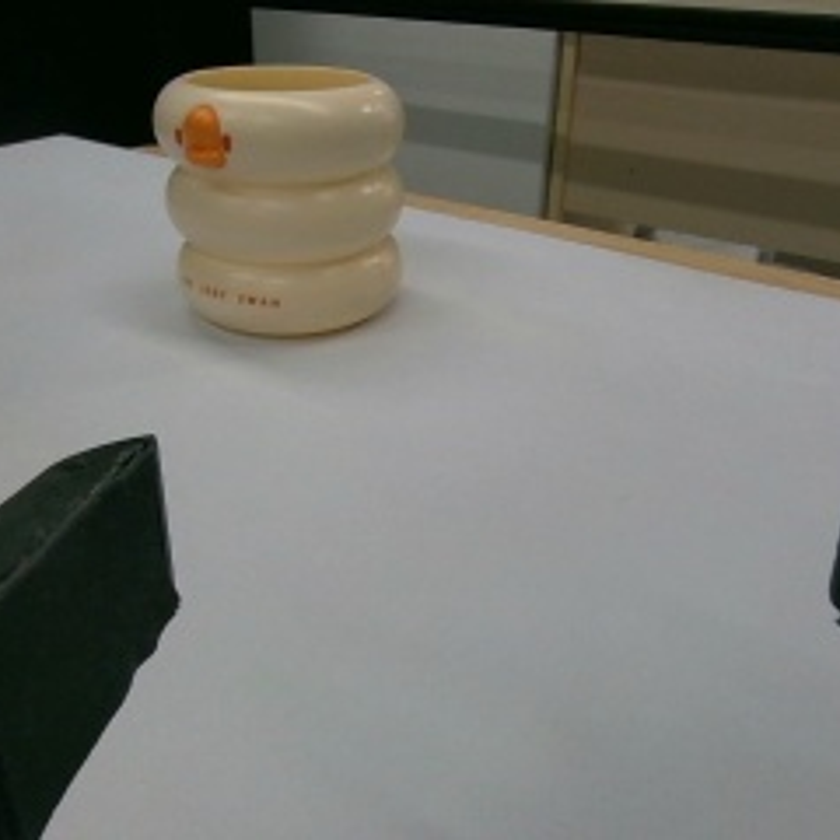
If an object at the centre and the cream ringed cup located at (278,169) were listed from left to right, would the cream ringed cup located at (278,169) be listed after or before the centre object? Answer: before
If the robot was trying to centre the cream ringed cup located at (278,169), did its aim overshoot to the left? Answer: no
